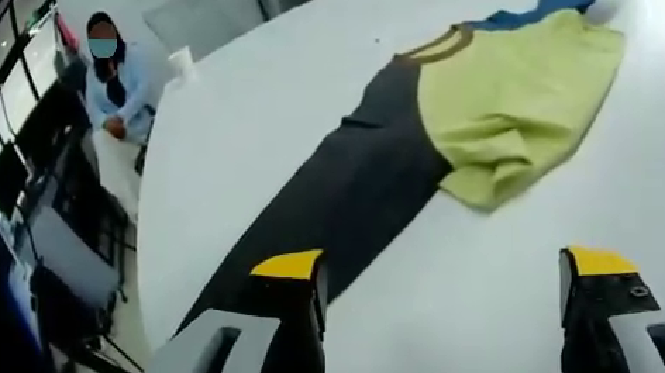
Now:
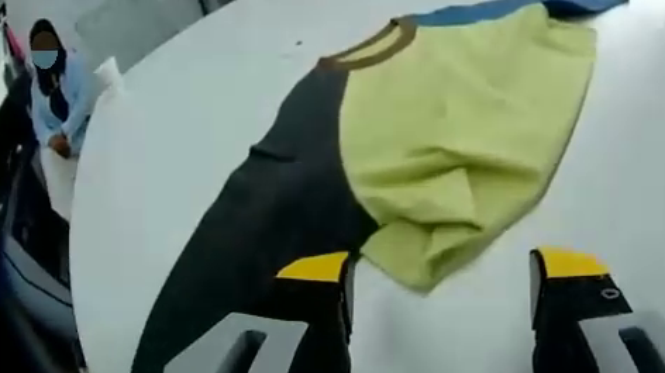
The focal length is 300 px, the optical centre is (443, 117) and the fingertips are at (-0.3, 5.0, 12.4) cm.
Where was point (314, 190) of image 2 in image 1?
[402, 145]
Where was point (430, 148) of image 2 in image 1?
[492, 114]
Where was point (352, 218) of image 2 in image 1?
[433, 163]
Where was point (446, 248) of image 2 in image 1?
[506, 174]
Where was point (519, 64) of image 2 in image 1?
[558, 58]
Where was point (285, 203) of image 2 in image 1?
[377, 155]
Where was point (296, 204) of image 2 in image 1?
[387, 156]
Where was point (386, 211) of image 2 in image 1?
[460, 156]
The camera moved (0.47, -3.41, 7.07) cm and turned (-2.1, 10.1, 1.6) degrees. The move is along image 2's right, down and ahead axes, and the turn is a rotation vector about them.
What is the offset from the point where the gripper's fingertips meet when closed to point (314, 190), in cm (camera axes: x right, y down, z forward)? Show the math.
Same point in image 1: (402, 145)
Lens distortion: too large to triangulate
Depth ~ 18.7 cm
Right of the camera ~ -8.8 cm
Down from the camera ~ 5.0 cm
From the fingertips = (right, down, depth) - fingertips = (-8.8, 5.0, 18.7) - (-0.3, 5.0, 12.4) = (-8.5, 0.0, 6.3) cm
Between the fingers? no
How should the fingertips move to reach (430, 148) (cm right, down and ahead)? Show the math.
Same point in image 1: (492, 114)
Lens distortion: small
With the camera's turn undone = (492, 114) rotated by (2.1, -10.1, -1.6) degrees = (438, 102)
Disparity in y = 102 - 148 = -46 px
Pixels from centre = 102 - 117 = -15 px
Depth = (focal length * move down - pixels from centre * move ahead) / disparity = (300 * (-3.41) - (-15) * 7.07) / (-46) = (-1023 - (-106.05)) / (-46) = -916.95 / (-46) = 19.9 cm
Right of the camera = (x - centre x) * depth / focal length = (430 - 443) * 19.9 / 300 = -0.9 cm
Down from the camera = (y - centre y) * depth / focal length = (148 - 117) * 19.9 / 300 = 2.1 cm
From the fingertips = (right, down, depth) - fingertips = (-0.9, 2.1, 19.9) - (-0.3, 5.0, 12.4) = (-0.6, -2.9, 7.5) cm
Between the fingers? no
